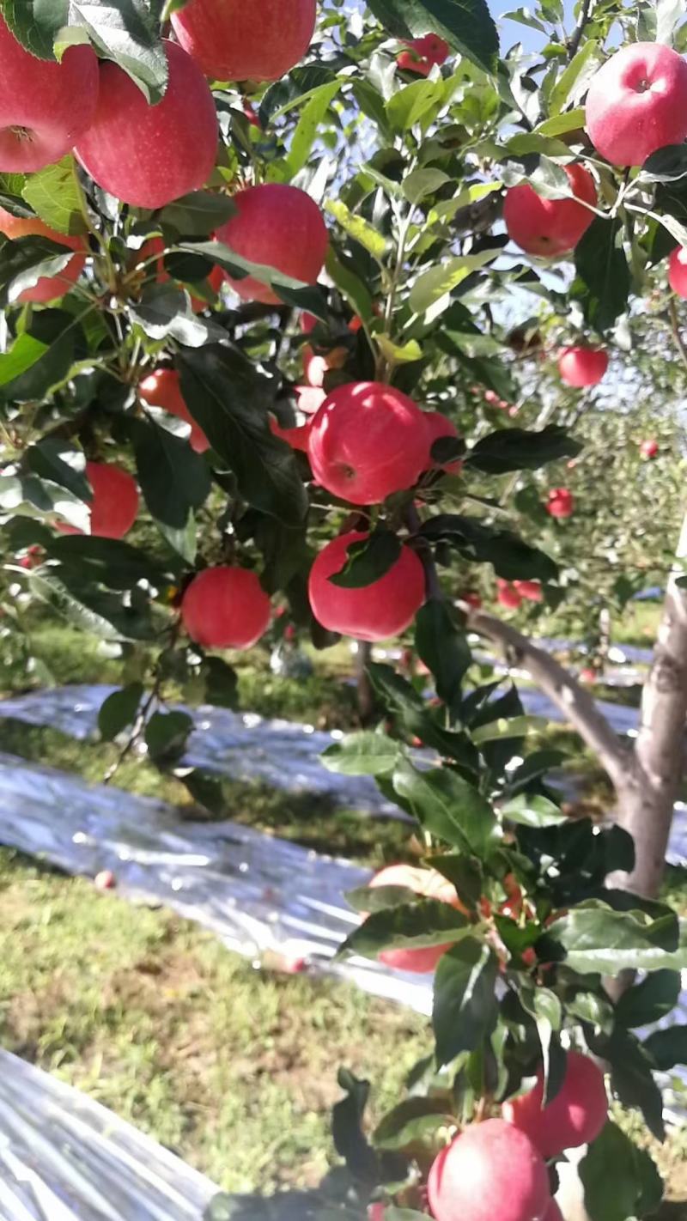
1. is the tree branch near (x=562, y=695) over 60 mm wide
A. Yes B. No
B. No
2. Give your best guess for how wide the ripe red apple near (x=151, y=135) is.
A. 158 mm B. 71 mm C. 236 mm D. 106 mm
B. 71 mm
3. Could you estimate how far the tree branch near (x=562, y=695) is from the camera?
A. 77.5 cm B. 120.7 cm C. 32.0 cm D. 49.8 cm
B. 120.7 cm
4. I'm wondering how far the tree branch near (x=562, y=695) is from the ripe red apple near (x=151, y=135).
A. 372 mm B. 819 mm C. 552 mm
B. 819 mm
